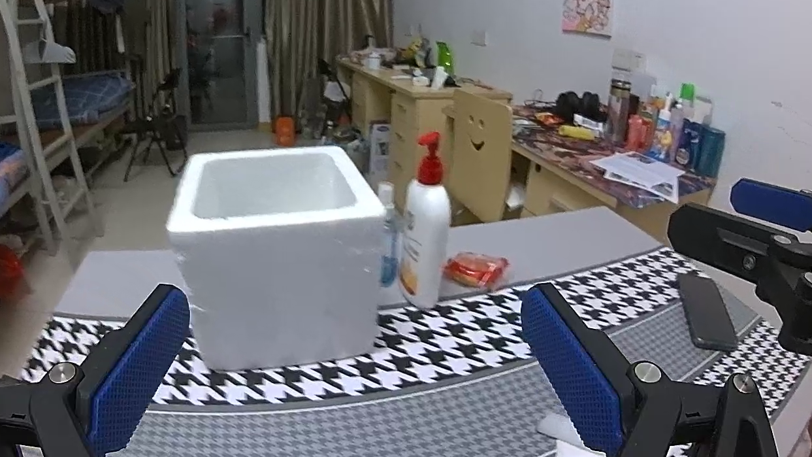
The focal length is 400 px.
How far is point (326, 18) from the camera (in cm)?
359.7
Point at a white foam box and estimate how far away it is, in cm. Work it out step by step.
Position in the image: (279, 250)
Edges: (177, 265), (386, 248)
Apparent size = sqrt((386 - 177)^2 + (265 - 248)^2) = 210 px
Physical size ≈ 16.8 cm
Depth = focal length * physical size / apparent size = 400 * 16.8 / 210 = 32.0 cm
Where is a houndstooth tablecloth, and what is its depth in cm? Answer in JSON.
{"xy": [351, 427], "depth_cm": 28.5}
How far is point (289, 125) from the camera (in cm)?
339.0
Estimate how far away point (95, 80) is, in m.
2.92
